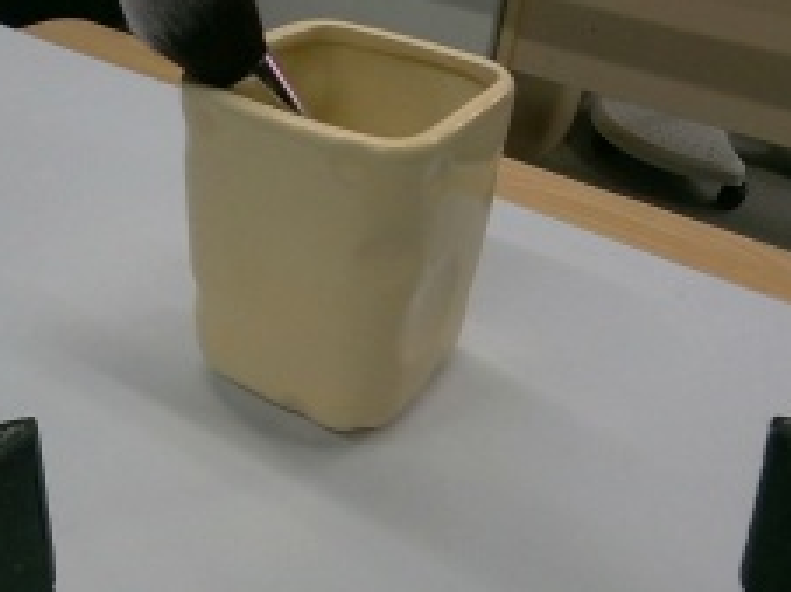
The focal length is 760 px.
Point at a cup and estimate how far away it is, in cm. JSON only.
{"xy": [341, 194], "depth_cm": 20.1}
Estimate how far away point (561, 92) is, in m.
1.70
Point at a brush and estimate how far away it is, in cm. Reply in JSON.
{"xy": [194, 15], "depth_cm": 19.0}
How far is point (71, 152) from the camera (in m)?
0.42
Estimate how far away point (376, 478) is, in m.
0.26
